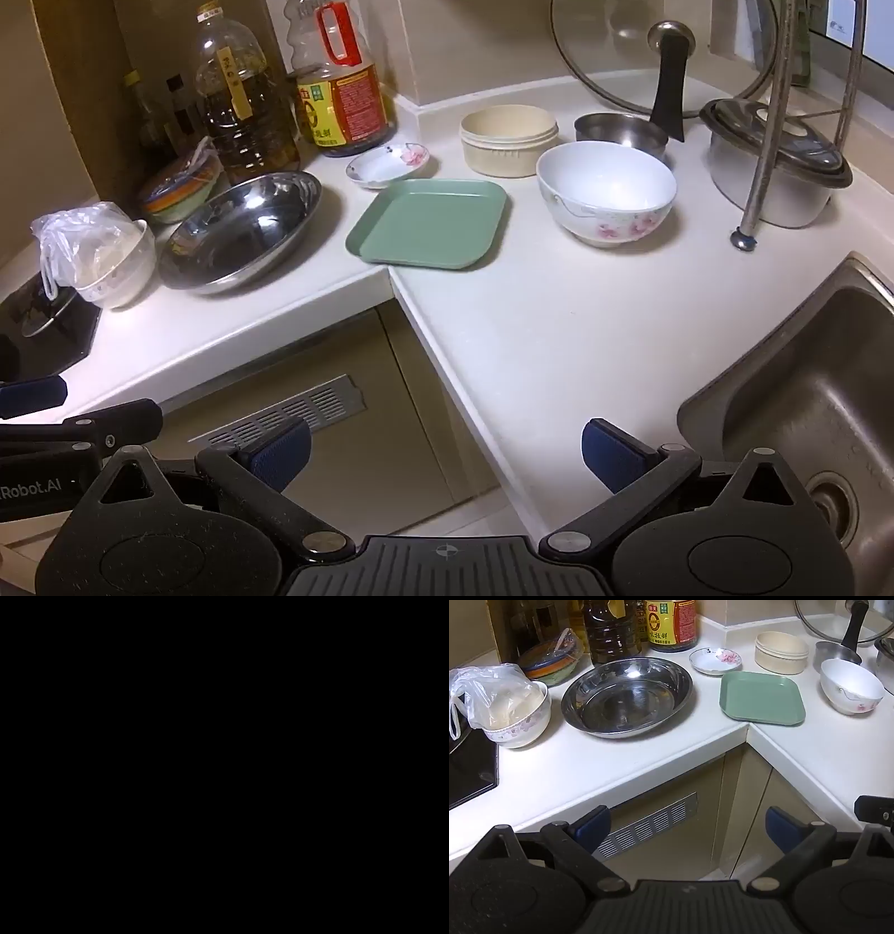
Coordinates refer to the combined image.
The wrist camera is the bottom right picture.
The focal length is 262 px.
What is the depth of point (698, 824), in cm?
56.2
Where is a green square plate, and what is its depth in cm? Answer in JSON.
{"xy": [761, 698], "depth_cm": 42.3}
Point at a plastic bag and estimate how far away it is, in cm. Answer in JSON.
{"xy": [515, 712], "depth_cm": 31.3}
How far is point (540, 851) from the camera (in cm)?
7.4
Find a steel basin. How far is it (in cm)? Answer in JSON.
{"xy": [626, 696], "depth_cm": 43.3}
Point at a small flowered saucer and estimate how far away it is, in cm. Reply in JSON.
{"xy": [715, 661], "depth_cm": 52.2}
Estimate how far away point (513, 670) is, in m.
0.333
